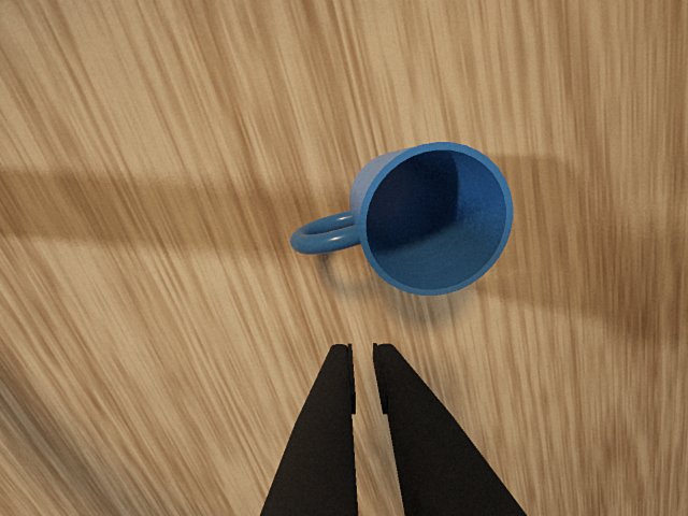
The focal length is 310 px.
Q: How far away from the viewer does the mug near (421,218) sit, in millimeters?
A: 216 mm.
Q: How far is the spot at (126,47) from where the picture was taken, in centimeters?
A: 18 cm.
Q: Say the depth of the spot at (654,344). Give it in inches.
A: 10 in.
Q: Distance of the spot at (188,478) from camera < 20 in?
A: Yes.
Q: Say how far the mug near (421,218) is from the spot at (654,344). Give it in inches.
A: 9 in.
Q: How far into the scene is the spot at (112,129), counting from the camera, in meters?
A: 0.20 m.
